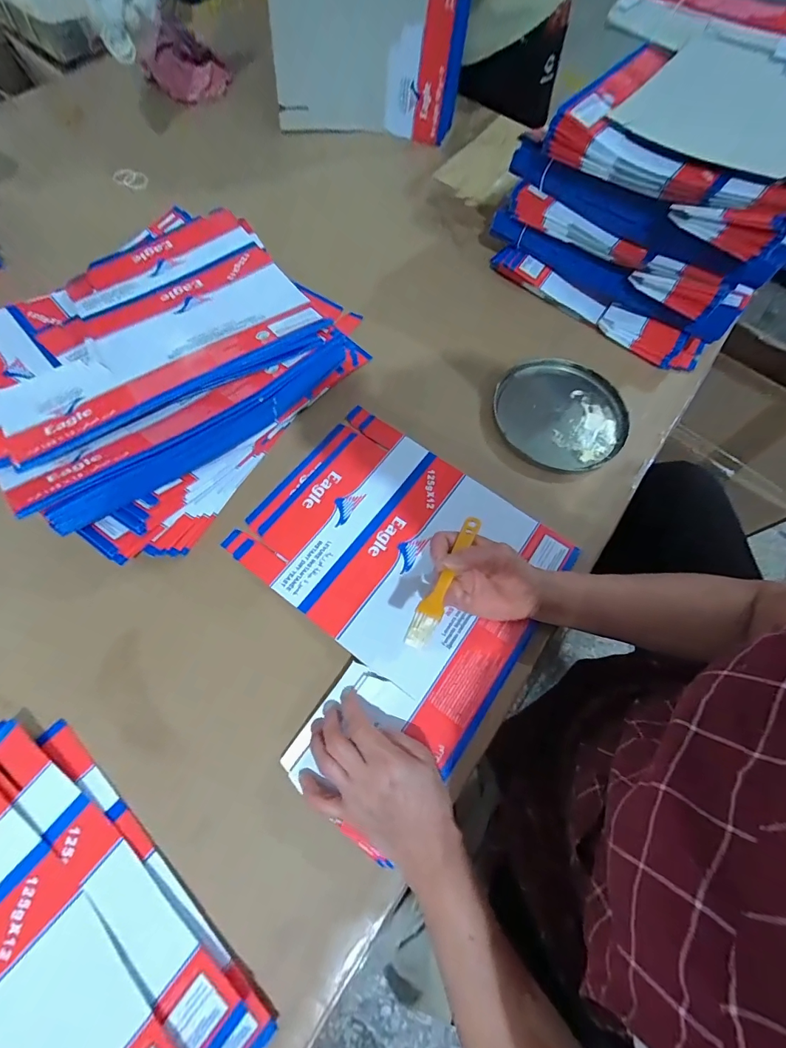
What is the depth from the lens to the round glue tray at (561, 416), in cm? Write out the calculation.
Edge pixels: (492, 414), (629, 415)
Actual size across the view ~ 17.6 cm
Size in the image = sqrt((629 - 492)**2 + (415 - 414)**2) = 137 px
Focal length ~ 420 px
Distance from the camera = focal length * actual size / size in the image = 420 * 17.6 / 137 = 54.0 cm
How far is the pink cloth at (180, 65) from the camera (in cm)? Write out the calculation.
Edge pixels: (157, 32), (224, 93)
Actual size across the view ~ 15.7 cm
Size in the image = sqrt((224 - 157)**2 + (93 - 32)**2) = 91 px
Distance from the camera = focal length * actual size / size in the image = 420 * 15.7 / 91 = 72.5 cm
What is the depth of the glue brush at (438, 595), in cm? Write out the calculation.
Edge pixels: (477, 518), (412, 646)
Actual size across the view ~ 12.7 cm
Size in the image = sqrt((477 - 412)**2 + (646 - 518)**2) = 144 px
Distance from the camera = focal length * actual size / size in the image = 420 * 12.7 / 144 = 37.0 cm
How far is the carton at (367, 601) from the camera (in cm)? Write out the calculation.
Edge pixels: (227, 533), (490, 706)
Actual size across the view ~ 32.8 cm
Size in the image = sqrt((490 - 227)**2 + (706 - 533)**2) = 315 px
Distance from the camera = focal length * actual size / size in the image = 420 * 32.8 / 315 = 43.7 cm
